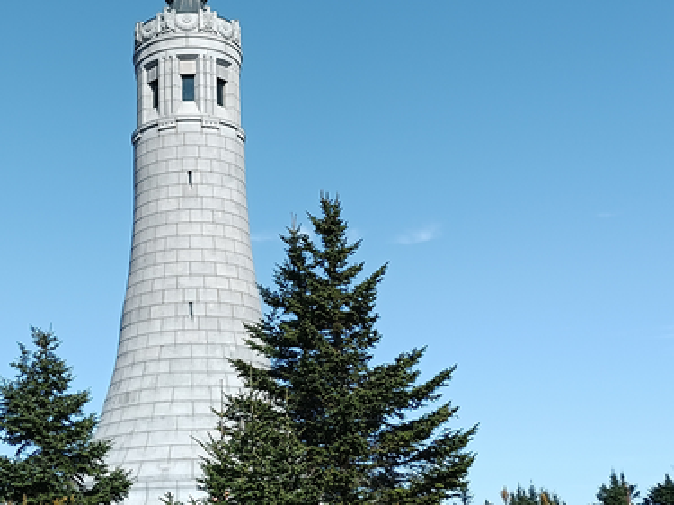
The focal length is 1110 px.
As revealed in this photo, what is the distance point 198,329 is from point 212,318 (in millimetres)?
575

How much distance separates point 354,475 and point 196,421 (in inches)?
403

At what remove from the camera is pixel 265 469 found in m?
16.0

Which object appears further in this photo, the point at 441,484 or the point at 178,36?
the point at 178,36

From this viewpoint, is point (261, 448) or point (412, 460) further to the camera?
point (412, 460)

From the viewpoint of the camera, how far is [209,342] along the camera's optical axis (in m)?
32.5

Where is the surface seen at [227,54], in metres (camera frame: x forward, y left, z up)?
(35.67, 3.54, 6.35)

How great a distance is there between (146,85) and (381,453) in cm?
1690

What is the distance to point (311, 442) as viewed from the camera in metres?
22.5

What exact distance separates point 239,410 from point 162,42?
1543cm

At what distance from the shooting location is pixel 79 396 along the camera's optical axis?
2790 cm

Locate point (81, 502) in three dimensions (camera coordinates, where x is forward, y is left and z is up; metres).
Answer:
(25.83, 6.02, -5.93)

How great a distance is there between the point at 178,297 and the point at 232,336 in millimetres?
1970

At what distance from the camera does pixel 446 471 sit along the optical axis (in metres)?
23.1

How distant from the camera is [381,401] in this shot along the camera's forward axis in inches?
891

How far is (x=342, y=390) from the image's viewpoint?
74.6ft

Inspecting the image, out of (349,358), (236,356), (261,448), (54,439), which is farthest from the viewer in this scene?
(236,356)

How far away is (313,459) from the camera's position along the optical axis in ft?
71.4

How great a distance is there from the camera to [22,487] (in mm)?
25861

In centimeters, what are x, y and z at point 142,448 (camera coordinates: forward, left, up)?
(3094, 545, -551)

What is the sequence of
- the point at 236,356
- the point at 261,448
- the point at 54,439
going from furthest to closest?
the point at 236,356
the point at 54,439
the point at 261,448

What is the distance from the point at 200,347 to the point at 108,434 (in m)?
3.68

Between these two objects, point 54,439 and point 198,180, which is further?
point 198,180
